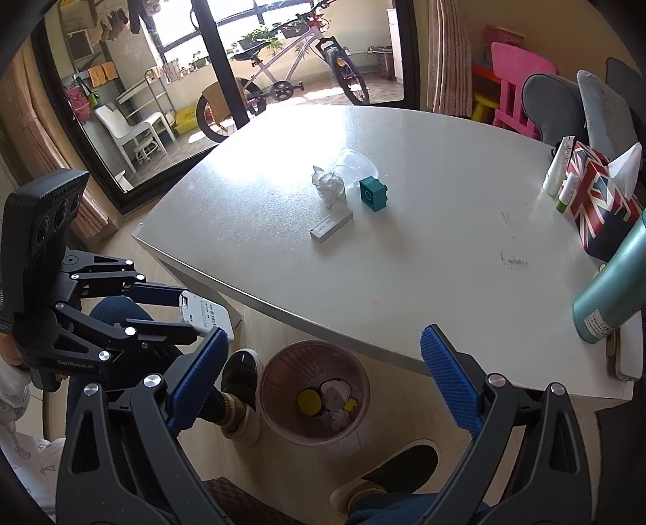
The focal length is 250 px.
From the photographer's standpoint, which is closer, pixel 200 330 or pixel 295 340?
pixel 200 330

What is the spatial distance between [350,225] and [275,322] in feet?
1.737

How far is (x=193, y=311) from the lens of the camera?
0.548 feet

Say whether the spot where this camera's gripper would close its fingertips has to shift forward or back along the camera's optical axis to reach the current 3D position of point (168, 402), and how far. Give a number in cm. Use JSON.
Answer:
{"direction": "back", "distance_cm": 6.8}

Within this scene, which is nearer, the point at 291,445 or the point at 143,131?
the point at 291,445

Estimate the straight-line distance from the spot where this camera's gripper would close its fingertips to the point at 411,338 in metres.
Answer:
0.114

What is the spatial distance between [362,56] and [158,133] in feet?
7.906

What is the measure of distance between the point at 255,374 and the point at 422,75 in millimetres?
1734

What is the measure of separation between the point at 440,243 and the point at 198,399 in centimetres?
26.6

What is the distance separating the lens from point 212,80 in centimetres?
210.4

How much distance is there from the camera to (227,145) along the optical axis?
0.544 metres

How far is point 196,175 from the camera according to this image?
1.579 feet

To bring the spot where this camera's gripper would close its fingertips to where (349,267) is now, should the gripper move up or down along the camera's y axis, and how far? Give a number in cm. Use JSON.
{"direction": "up", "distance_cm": 3.0}

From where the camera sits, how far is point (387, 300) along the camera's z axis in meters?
0.232

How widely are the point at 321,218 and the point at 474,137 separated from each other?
365 millimetres

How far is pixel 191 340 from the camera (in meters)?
0.153

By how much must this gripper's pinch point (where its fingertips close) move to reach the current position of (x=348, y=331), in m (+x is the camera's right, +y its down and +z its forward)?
(0.022, 0.028, 0.092)

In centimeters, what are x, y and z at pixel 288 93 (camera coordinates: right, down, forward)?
(-23.5, -112.1, 136.8)

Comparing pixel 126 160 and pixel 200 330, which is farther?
pixel 126 160

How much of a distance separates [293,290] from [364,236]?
0.102 metres

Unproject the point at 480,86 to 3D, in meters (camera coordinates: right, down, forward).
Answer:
(0.879, -0.980, 0.913)

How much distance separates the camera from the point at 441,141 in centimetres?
38.7

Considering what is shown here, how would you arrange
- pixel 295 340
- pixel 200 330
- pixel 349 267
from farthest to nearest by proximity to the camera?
pixel 295 340 → pixel 349 267 → pixel 200 330

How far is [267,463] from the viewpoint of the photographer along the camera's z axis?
19.16 inches

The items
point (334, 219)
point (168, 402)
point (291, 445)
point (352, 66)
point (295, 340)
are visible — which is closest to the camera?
point (168, 402)

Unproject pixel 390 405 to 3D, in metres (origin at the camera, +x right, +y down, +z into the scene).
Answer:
(0.169, 0.361, 0.536)

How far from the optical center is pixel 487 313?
19.9 cm
